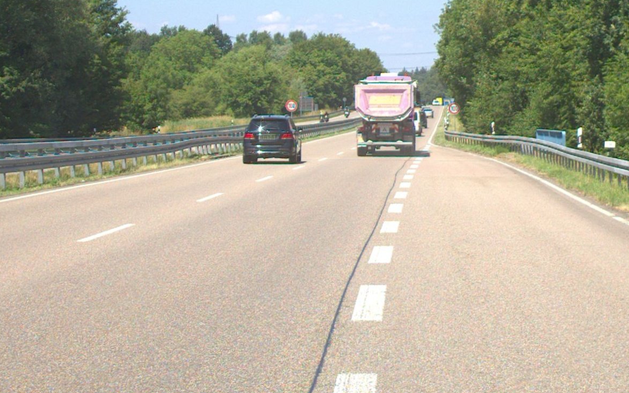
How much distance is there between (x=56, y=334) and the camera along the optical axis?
1320 cm

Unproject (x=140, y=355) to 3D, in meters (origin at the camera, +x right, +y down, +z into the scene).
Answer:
(-1.13, 1.02, 12.04)

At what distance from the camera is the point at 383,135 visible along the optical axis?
7837cm

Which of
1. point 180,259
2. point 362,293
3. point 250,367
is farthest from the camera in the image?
point 180,259

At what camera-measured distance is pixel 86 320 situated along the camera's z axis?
46.1 ft

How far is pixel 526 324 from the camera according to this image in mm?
13981

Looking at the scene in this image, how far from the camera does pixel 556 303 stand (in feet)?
50.7

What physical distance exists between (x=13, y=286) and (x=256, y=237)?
774 centimetres

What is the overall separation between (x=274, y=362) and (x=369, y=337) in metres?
1.50

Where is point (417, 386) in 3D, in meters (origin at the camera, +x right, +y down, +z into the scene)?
(0.60, 1.10, 10.74)

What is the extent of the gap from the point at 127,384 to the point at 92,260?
9.50 meters

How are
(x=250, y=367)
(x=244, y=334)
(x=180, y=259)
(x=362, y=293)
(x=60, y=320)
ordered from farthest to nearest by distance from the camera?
(x=180, y=259) → (x=362, y=293) → (x=60, y=320) → (x=244, y=334) → (x=250, y=367)

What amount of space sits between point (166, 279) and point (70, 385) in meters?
7.03

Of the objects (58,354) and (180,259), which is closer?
(58,354)

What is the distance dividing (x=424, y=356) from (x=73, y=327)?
9.68 feet

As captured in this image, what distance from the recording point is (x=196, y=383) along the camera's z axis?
35.3ft

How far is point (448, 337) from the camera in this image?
13.1m

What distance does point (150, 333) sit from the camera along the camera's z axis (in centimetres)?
1319

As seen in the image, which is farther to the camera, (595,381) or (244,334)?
(244,334)

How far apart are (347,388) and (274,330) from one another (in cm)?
285

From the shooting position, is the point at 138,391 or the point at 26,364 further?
the point at 26,364

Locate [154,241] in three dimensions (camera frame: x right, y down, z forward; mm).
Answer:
(-2011, 562, 23319)

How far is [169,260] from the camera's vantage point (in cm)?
2012
